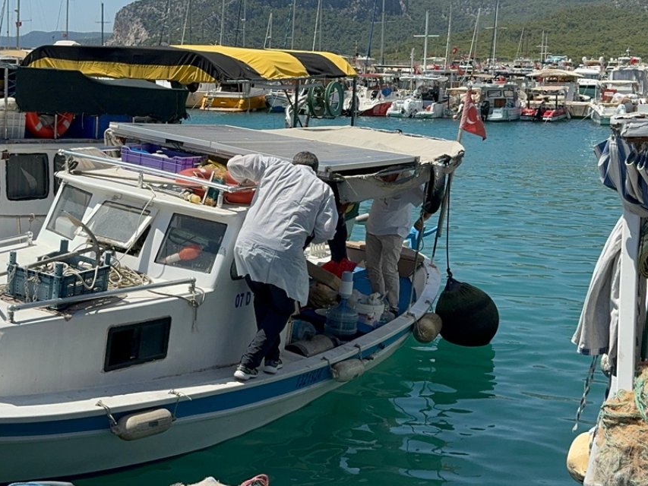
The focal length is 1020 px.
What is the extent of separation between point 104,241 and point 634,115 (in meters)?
4.86

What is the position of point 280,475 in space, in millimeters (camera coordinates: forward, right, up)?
(9157, -388, -2082)

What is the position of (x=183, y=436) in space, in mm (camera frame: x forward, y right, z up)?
(8618, -1188, -1636)

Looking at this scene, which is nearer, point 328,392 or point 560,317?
point 328,392

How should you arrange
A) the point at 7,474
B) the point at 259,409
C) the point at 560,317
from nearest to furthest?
the point at 7,474
the point at 259,409
the point at 560,317

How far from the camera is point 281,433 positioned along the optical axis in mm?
9782

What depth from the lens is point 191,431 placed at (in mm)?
8661

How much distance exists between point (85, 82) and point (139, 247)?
449 centimetres

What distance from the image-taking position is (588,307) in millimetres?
7238

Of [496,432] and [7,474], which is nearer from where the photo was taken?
[7,474]

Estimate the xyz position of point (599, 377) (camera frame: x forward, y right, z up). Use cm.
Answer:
(1191, 314, -153)

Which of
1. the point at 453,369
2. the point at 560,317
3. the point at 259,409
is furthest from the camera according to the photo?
the point at 560,317

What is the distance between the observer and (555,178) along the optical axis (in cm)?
3405

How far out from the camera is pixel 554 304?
15.4 meters

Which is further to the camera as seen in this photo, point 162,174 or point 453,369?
point 453,369

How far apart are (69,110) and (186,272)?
15.8ft

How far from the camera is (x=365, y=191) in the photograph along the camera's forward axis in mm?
9922

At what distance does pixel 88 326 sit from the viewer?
802cm

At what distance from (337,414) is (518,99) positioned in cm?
6295

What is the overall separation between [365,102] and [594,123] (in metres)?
16.7

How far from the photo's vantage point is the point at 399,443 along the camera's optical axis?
10.2 m

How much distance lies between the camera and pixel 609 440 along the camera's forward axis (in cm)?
635

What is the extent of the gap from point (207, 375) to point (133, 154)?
243 centimetres
